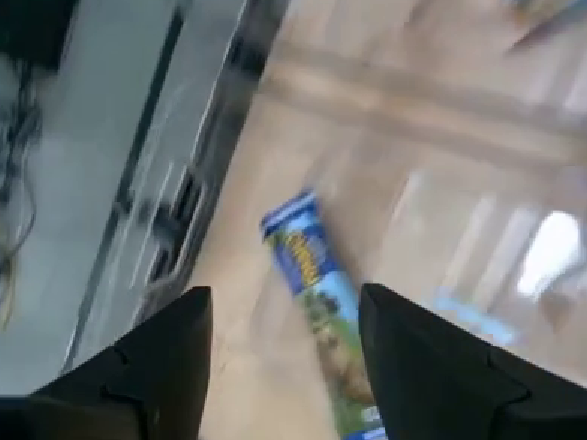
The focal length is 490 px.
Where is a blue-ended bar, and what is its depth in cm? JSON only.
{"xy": [324, 315], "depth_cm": 26.0}
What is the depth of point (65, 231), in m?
2.557
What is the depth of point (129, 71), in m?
2.339
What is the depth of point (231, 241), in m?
0.339
